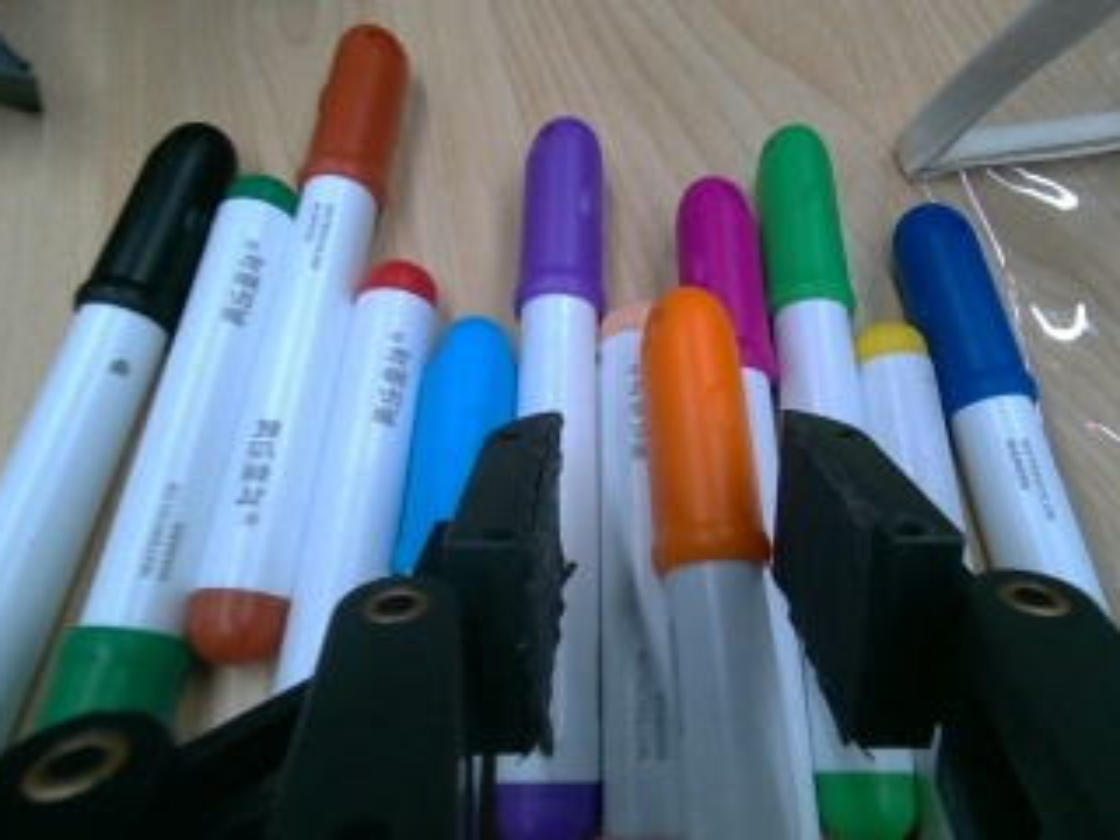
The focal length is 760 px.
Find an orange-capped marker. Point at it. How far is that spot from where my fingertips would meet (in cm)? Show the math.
Where the fingertips would meet: pixel (667, 479), depth ≈ 11.2 cm
Orange-capped marker: pixel (708, 551), depth ≈ 10.4 cm
Forward = object depth − fingertip depth = 10.4 − 11.2 = -0.8 cm
Right of the fingertips ≈ 0.5 cm
Down from the fingertips ≈ 0.9 cm
Total distance = √(forward² + right² + down²) = √((-0.8)² + 0.5² + 0.9²) = 1.3 cm
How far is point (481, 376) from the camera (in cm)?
13.1
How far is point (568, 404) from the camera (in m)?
0.13
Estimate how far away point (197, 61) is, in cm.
17.8
